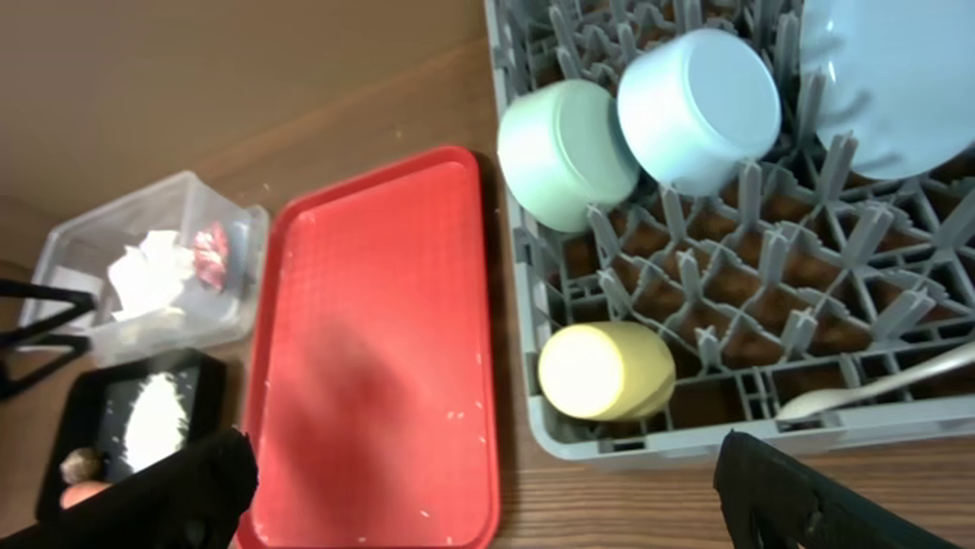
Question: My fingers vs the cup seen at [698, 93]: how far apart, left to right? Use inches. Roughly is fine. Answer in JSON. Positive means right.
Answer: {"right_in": 5}

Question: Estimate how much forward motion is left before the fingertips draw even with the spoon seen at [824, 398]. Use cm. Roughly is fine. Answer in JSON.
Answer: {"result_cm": 17}

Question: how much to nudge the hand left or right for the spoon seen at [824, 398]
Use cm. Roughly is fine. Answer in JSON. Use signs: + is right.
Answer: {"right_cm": 21}

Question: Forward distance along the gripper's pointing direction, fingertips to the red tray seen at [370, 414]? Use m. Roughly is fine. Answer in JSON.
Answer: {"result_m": 0.31}

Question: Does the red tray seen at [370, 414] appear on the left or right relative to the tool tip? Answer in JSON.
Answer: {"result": "left"}

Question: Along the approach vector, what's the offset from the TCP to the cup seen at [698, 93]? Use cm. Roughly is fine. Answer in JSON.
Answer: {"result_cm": 27}

